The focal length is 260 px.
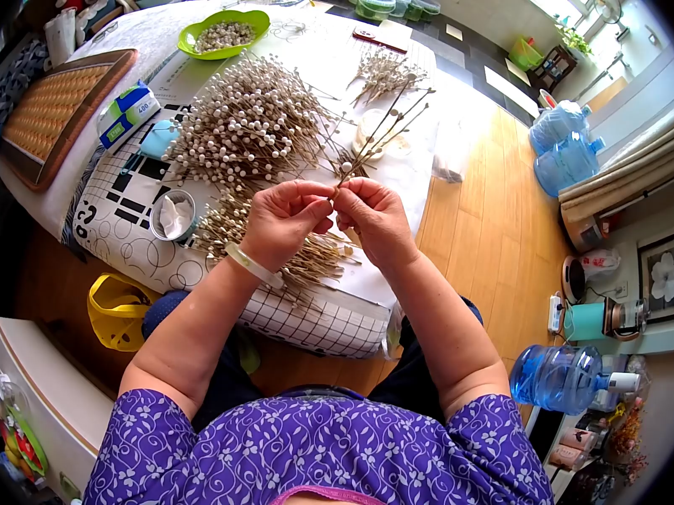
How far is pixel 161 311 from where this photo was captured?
281 millimetres

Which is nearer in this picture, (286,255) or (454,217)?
(286,255)

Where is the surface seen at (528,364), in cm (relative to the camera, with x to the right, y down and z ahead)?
(75.4, 44.2, 73.7)

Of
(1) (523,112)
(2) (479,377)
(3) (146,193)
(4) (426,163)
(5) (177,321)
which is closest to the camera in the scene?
(5) (177,321)

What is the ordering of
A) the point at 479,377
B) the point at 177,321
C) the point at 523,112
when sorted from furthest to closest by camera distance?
the point at 523,112, the point at 479,377, the point at 177,321

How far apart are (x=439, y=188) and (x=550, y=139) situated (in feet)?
3.17

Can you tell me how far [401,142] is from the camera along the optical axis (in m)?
0.47

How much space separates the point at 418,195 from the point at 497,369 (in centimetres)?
33.1

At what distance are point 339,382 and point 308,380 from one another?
9.8 cm

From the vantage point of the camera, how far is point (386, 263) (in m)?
0.29

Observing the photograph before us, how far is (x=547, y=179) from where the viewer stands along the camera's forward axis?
1070 millimetres

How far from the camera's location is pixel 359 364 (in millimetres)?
746

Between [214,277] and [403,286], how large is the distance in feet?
0.69

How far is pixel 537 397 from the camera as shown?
0.64 m

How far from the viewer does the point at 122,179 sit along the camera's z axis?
14.20 inches

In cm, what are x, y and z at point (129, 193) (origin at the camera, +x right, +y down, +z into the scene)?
(-38.7, -10.9, 35.8)

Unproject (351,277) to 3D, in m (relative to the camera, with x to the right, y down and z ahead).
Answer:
(0.022, 0.038, 0.396)

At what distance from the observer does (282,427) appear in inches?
7.91

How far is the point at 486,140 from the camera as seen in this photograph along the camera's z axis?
1058 millimetres

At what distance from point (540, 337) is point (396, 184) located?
3.546 feet

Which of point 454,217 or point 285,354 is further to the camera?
point 454,217

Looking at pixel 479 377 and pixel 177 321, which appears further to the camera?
pixel 479 377

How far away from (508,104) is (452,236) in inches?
48.84
